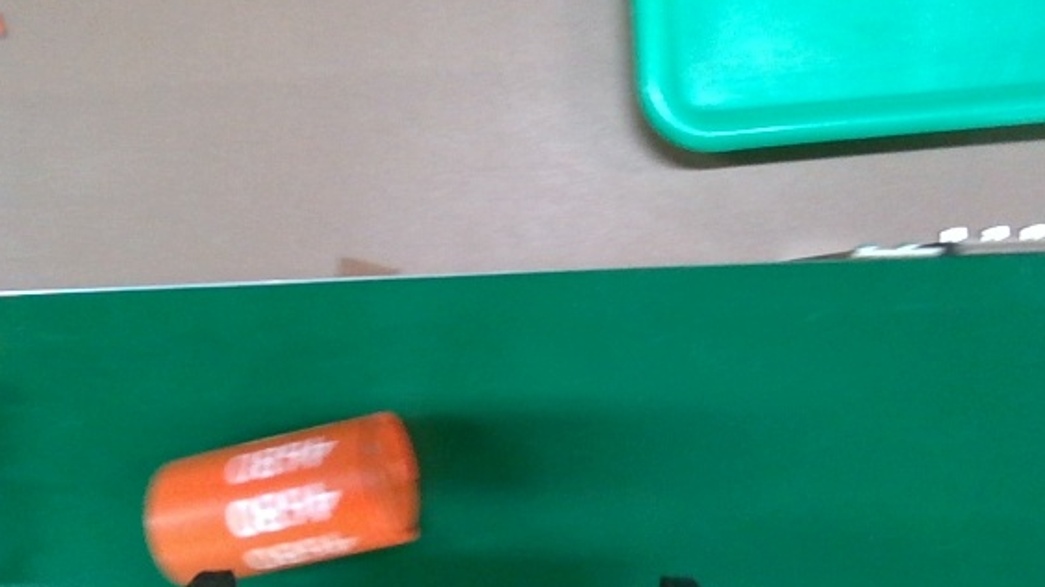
Length of the orange cylinder at x=321, y=493? In inches, please. A rough figure will do. Answer: 4 inches
Depth to the orange cylinder at x=321, y=493, please. In inches, please. A rough figure will do. Answer: 9 inches
How far away does the green tray at x=816, y=15 sit from the point where this was shot? In inches, please. A rough figure will do. Answer: 12 inches
